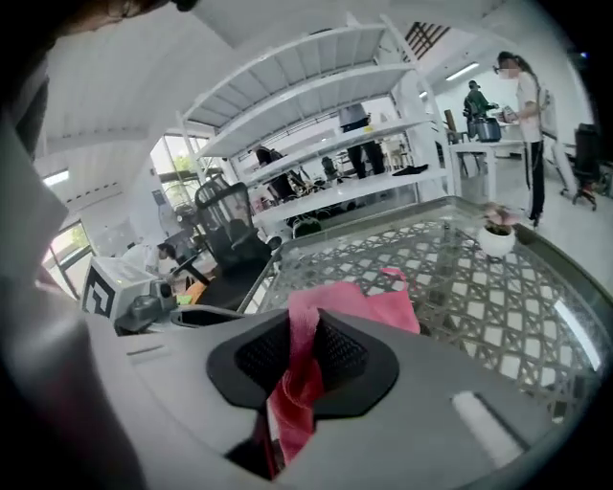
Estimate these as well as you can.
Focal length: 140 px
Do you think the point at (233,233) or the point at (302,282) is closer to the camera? The point at (302,282).
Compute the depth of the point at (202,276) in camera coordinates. 905 mm.
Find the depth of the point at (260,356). 64 mm.
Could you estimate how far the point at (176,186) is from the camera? 3518 mm.
